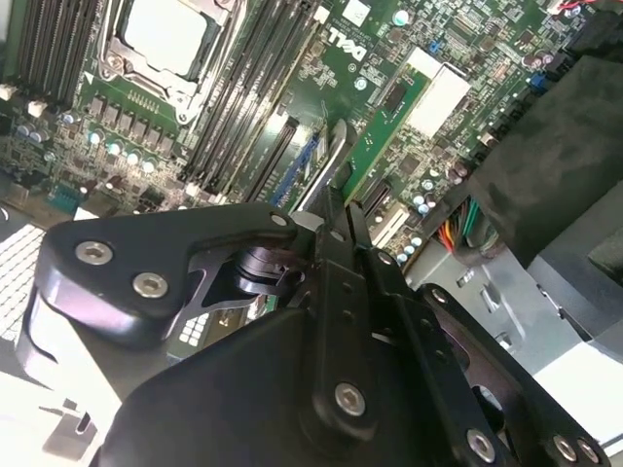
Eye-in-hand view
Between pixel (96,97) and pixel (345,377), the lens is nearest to pixel (345,377).
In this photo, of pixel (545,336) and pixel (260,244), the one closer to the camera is pixel (260,244).
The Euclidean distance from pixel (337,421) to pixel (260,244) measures 2.4 inches.
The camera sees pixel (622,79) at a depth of 7.2 inches.
